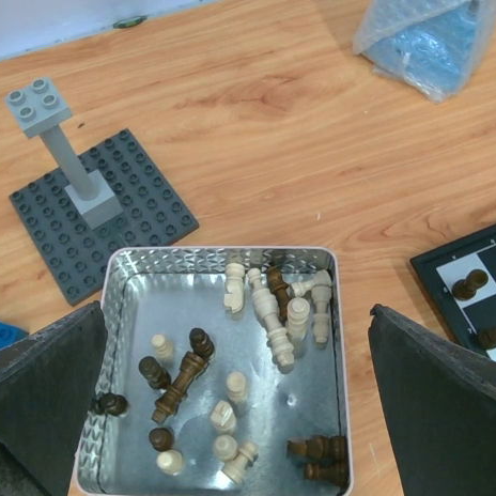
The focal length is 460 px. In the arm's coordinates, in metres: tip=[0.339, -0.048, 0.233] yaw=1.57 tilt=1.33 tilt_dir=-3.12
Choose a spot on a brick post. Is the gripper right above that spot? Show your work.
Brick post: at (102, 204)
Going straight down, the gripper lands at: (261, 407)
Offset right in the image ≈ -0.129 m
Offset up in the image ≈ 0.157 m
Image right, in the arm's axes = (cos(yaw), sin(yaw)) = (cos(1.57), sin(1.57)) = (0.001, 1.000)
Image up, in the arm's axes = (-sin(yaw), cos(yaw)) = (-1.000, 0.001)
Move = offset right * image right + offset up * image up = -0.129 * (0.001, 1.000) + 0.157 * (-1.000, 0.001) = (-0.157, -0.129) m
New position = tip + move = (0.339, -0.048) + (-0.157, -0.129) = (0.182, -0.177) m
Distance to move = sqrt((-0.157)^2 + (-0.129)^2) = 0.203 m
Lined up (within 0.02 m)? 0.203 >= 0.02, so no
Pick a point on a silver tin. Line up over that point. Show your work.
Silver tin: at (218, 256)
Going straight down, the gripper lands at: (261, 407)
Offset right in the image ≈ -0.031 m
Offset up in the image ≈ 0.110 m
Image right, in the arm's axes = (cos(yaw), sin(yaw)) = (cos(1.57), sin(1.57)) = (0.001, 1.000)
Image up, in the arm's axes = (-sin(yaw), cos(yaw)) = (-1.000, 0.001)
Move = offset right * image right + offset up * image up = -0.031 * (0.001, 1.000) + 0.110 * (-1.000, 0.001) = (-0.110, -0.031) m
New position = tip + move = (0.339, -0.048) + (-0.110, -0.031) = (0.229, -0.079) m
Distance to move = sqrt((-0.110)^2 + (-0.031)^2) = 0.114 m
Lined up before the move (within 0.02 m)? 0.114 >= 0.02, so no
